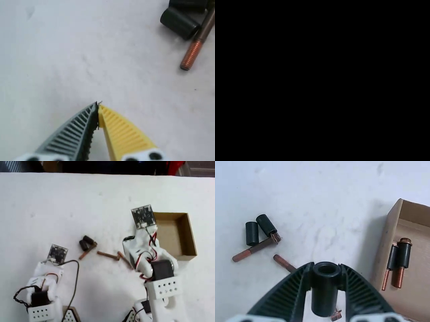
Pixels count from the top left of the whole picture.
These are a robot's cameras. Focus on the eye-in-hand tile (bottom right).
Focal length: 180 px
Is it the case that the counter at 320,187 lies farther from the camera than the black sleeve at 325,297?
Yes.
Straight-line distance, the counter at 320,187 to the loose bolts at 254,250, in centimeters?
14.9 cm.
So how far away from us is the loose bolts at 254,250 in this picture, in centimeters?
26.7 cm.
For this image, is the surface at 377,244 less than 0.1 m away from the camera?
No.
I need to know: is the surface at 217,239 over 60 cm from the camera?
No.
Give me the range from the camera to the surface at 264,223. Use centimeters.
27.1 cm.
